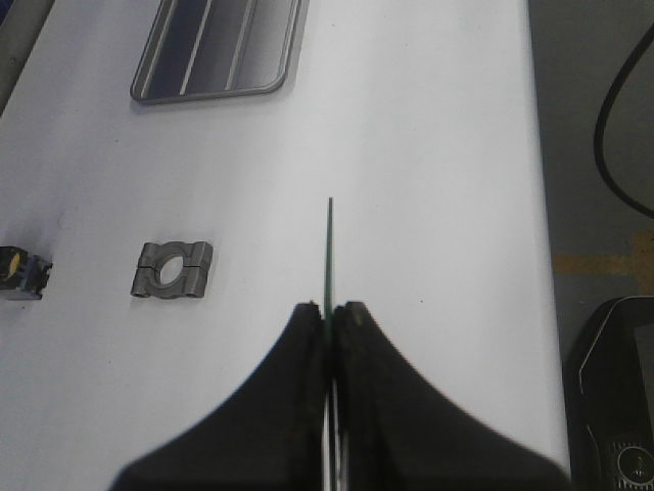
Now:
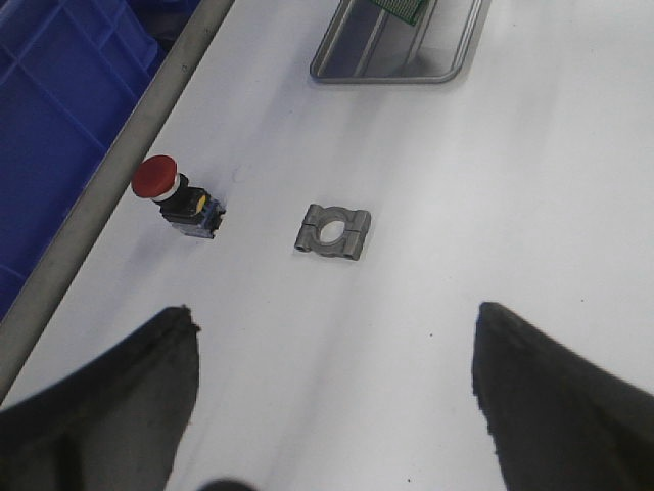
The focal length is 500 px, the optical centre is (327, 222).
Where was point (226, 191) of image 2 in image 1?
[51, 242]
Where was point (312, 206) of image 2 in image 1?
[146, 245]
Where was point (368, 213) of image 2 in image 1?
[207, 244]
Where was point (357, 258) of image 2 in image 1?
[201, 295]
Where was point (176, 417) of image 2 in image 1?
on the gripper
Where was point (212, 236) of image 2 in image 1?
[39, 297]
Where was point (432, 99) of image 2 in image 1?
[262, 111]
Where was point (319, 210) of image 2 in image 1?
[154, 248]
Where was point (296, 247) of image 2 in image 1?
[133, 294]
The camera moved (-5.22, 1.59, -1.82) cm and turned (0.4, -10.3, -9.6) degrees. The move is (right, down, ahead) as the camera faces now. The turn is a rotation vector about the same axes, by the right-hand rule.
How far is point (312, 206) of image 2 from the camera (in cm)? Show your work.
Same point in image 1: (146, 245)
Lens distortion: small
Corrected for the turn = (146, 245) rotated by (-0.4, 10.3, 9.6) degrees = (241, 226)
Shift in x = 241 - 312 = -71 px
Pixels from centre = 241 - 327 = -86 px
Depth = (focal length * move right - pixels from centre * move ahead) / shift = (500 * (-5.22) - (-86) * (-1.82)) / (-71) = (-2610 - 156.52) / (-71) = -2766.52 / (-71) = 39.0 cm
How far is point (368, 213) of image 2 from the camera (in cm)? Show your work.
Same point in image 1: (207, 244)
Lens distortion: small
Corrected for the turn = (207, 244) rotated by (-0.4, 10.3, 9.6) degrees = (296, 234)
Shift in x = 296 - 368 = -72 px
Pixels from centre = 296 - 327 = -31 px
Depth = (focal length * move right - pixels from centre * move ahead) / shift = (500 * (-5.22) - (-31) * (-1.82)) / (-72) = (-2610 - 56.42) / (-72) = -2666.42 / (-72) = 37.0 cm
